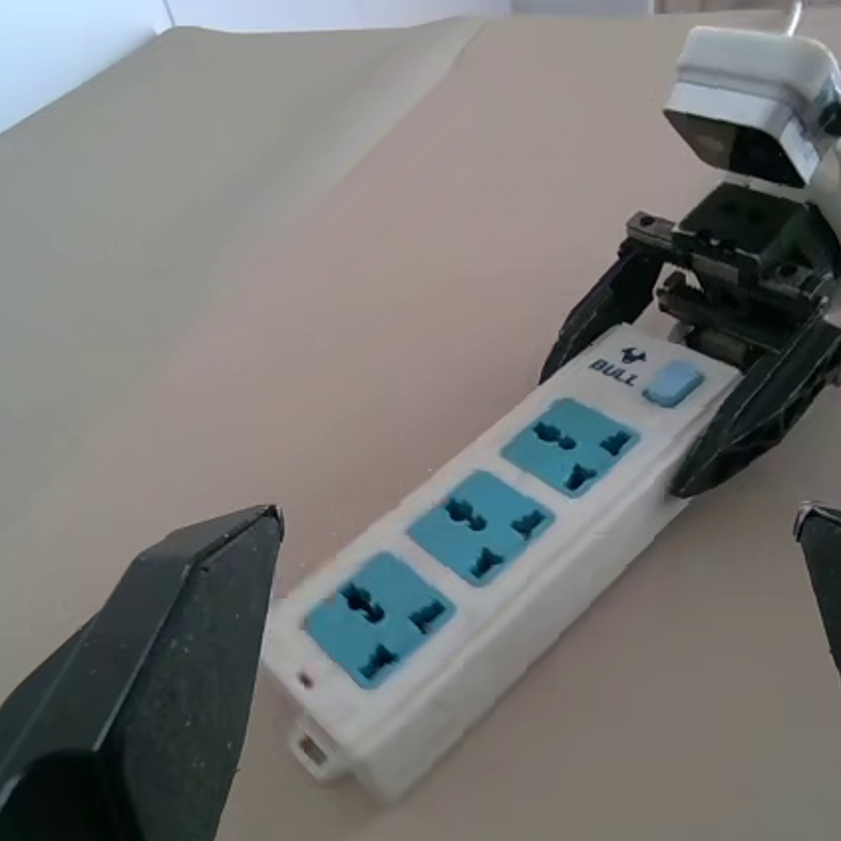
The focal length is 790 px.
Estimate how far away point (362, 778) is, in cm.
21.1
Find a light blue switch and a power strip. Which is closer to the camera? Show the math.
Light blue switch: pixel (676, 376), depth ≈ 26.6 cm
Power strip: pixel (398, 641), depth ≈ 21.7 cm
Depths: 21.7 < 26.6
Closer to the camera: power strip
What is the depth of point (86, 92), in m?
0.746
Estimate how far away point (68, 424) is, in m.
0.370
